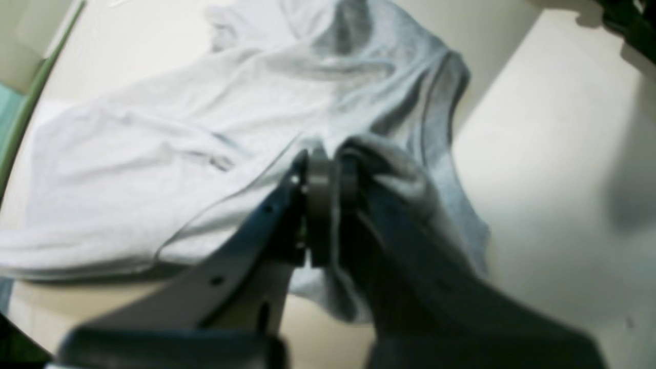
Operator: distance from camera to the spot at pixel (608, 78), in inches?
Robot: approximately 8.2 inches
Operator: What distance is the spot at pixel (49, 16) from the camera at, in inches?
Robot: approximately 23.9 inches
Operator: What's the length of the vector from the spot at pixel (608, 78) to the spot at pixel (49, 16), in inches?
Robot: approximately 38.0 inches
